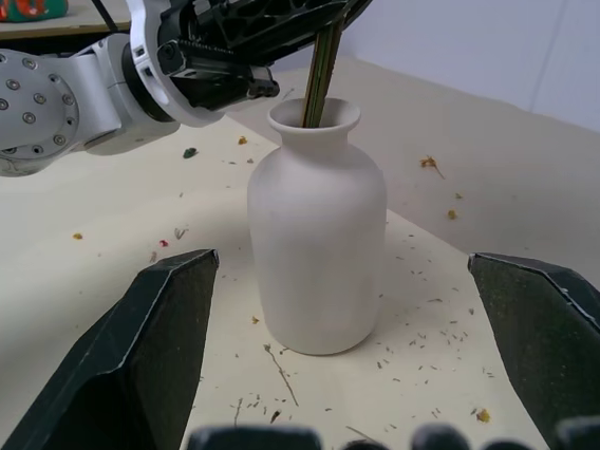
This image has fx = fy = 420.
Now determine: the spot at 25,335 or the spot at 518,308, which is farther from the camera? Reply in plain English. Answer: The farther one is the spot at 25,335.
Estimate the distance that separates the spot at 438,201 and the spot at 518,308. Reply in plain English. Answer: About 34.3 centimetres apart.
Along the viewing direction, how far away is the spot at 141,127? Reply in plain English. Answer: 23.2 centimetres or so.
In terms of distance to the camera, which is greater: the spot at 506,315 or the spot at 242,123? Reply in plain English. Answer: The spot at 242,123 is further.
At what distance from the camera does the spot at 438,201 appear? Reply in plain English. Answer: I'd estimate 40.9 centimetres.
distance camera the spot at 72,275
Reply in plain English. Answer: I'd estimate 31.0 centimetres.
